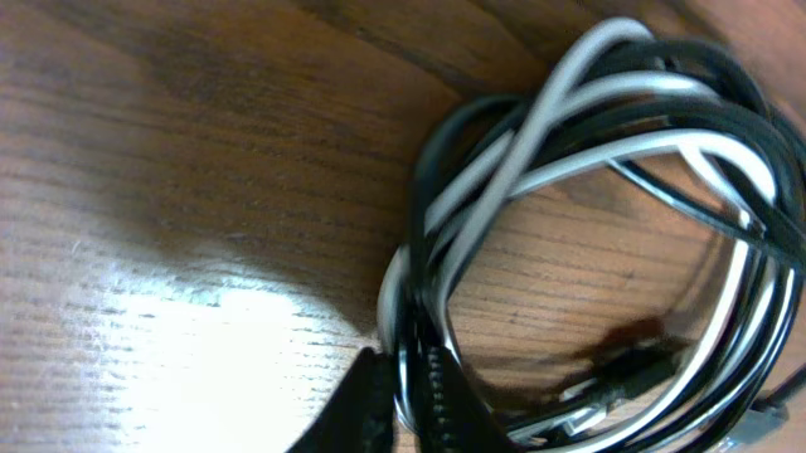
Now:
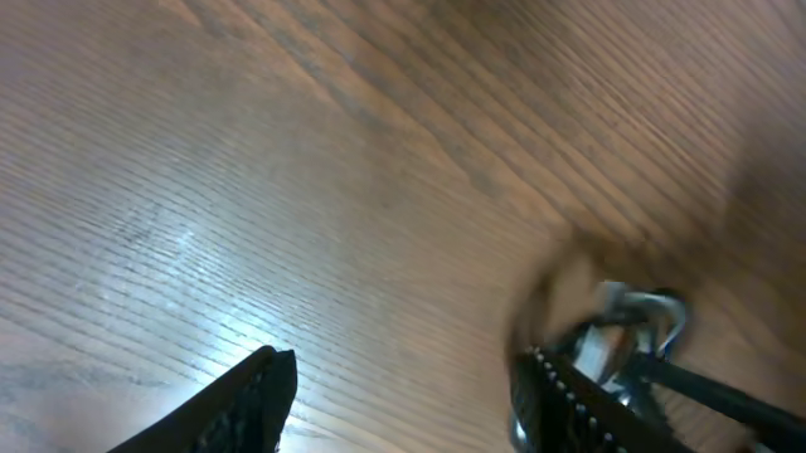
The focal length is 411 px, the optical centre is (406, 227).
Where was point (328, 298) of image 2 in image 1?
out of view
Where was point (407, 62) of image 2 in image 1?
out of view
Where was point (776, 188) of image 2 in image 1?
out of view
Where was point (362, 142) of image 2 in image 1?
out of view
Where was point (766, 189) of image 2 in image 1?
out of view
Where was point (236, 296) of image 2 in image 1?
out of view
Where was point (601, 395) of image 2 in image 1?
on the gripper
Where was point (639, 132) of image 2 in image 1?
out of view
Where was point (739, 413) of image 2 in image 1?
moved
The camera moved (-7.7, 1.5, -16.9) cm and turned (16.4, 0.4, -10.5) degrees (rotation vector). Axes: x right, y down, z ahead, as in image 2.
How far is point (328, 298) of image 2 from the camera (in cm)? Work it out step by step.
Same point in image 1: out of view, so can't triangulate
Estimated depth ~ 23.8 cm
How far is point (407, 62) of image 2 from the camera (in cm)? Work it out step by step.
Same point in image 1: out of view, so can't triangulate
Estimated depth ~ 21.9 cm
